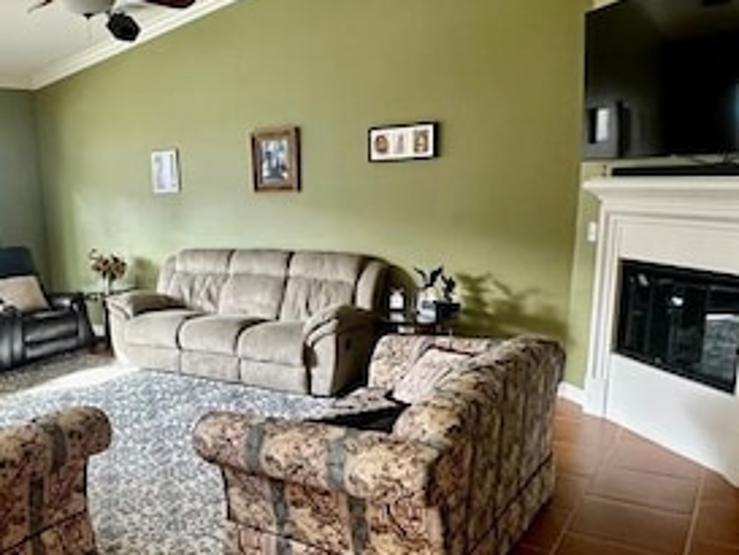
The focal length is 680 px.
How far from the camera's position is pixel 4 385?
475cm

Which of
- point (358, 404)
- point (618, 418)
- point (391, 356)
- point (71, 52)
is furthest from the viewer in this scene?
point (71, 52)

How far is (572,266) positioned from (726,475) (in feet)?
4.68

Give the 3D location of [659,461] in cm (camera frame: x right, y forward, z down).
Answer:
(139, 371, 94)

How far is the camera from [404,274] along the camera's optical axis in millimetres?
5077

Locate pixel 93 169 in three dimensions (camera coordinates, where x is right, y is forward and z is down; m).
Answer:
(-2.85, 6.55, -1.11)

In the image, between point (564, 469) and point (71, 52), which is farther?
point (71, 52)

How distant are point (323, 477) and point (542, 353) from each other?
3.88 ft

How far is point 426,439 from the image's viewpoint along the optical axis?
205 cm

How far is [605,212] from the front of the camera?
4119 millimetres

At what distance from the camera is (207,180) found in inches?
232

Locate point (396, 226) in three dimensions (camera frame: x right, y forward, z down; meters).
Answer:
(0.14, 5.06, -0.36)

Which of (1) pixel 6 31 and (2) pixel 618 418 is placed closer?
(2) pixel 618 418

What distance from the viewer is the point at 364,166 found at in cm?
512

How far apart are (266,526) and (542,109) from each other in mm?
3116

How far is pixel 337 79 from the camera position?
516 cm

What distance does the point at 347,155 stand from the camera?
517 centimetres

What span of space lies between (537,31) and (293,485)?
10.8ft

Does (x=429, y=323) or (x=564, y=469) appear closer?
(x=564, y=469)

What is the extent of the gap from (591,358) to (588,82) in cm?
157

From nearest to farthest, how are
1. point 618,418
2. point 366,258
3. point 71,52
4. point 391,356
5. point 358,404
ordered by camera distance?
point 358,404 < point 391,356 < point 618,418 < point 366,258 < point 71,52

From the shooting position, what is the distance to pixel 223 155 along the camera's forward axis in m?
5.75

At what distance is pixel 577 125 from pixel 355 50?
1.68 metres
